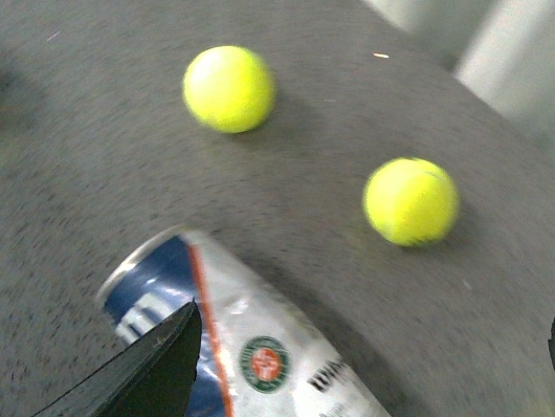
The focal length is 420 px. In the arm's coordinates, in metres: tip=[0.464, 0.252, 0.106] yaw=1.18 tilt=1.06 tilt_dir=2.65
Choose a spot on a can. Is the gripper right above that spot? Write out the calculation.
Can: at (263, 377)
Spot straight below the gripper: (303, 395)
Offset right in the image ≈ -0.021 m
Offset up in the image ≈ 0.006 m
Image right, in the arm's axes = (cos(yaw), sin(yaw)) = (cos(1.18), sin(1.18)) = (0.381, 0.925)
Image up, in the arm's axes = (-sin(yaw), cos(yaw)) = (-0.925, 0.381)
Move = offset right × image right + offset up × image up = -0.021 × (0.381, 0.925) + 0.006 × (-0.925, 0.381) = (-0.014, -0.017) m
New position = tip + move = (0.464, 0.252) + (-0.014, -0.017) = (0.450, 0.235) m
Distance to move = √((-0.014)² + (-0.017)²) = 0.022 m
Lined up (within 0.02 m)? 0.022 ≥ 0.02, so no
